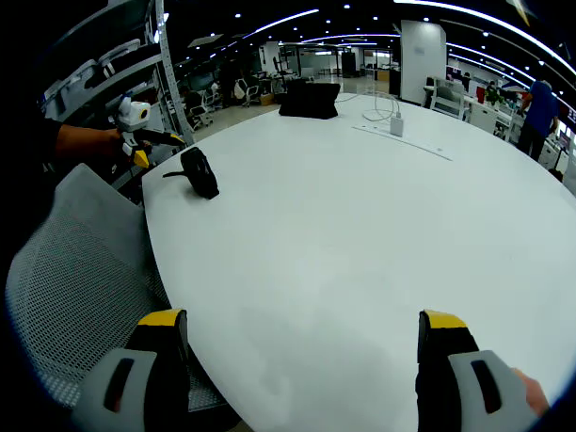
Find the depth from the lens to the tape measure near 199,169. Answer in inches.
13.2 in

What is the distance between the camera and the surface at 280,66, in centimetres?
448.2 cm

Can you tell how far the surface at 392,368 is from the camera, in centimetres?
12.2 cm

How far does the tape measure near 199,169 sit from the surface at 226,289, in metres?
0.227 m

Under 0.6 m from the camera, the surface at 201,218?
yes

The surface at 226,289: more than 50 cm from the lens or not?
no

